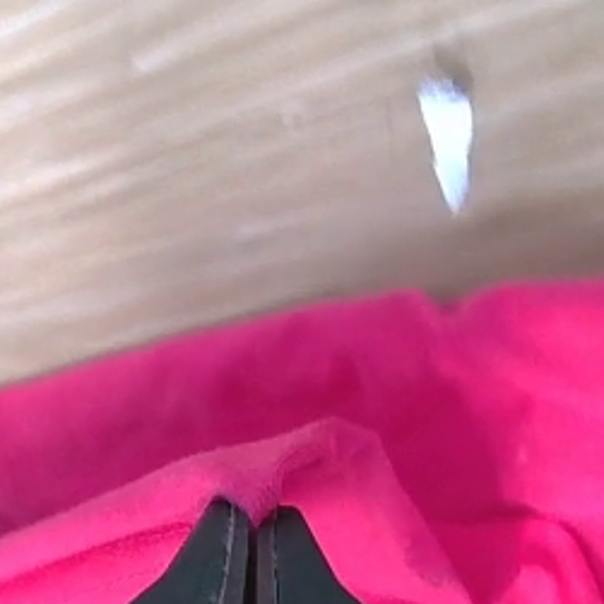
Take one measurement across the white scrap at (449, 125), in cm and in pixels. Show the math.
Real span ~ 2.4 cm
Endpoints: (439, 79), (466, 196)
Span in pixels = sqrt((466 - 439)**2 + (196 - 79)**2) = 120 px
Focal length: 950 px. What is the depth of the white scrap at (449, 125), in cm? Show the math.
Depth = focal length * real span / span in pixels = 950 * 2.4 / 120 = 19.0 cm
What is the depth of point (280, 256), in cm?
21.7
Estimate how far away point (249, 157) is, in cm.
21.2
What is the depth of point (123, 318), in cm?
24.1
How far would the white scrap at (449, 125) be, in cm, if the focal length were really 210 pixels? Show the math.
Depth = focal length * real span / span in pixels = 210 * 2.4 / 120 = 4.2 cm
